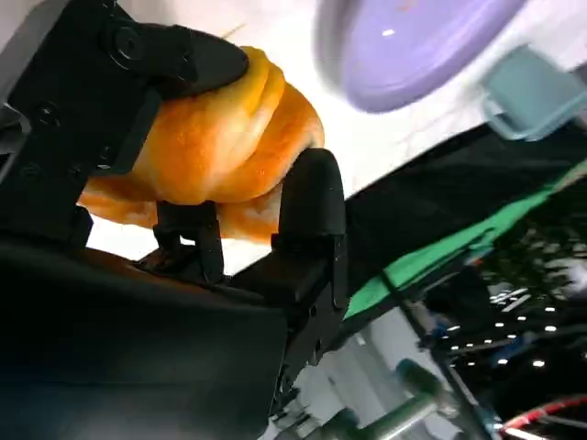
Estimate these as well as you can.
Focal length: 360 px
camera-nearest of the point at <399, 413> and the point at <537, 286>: the point at <399, 413>
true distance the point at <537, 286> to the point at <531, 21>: 408 cm
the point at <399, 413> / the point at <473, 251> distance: 64 cm
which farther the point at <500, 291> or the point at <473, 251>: the point at <500, 291>
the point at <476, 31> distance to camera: 32 cm
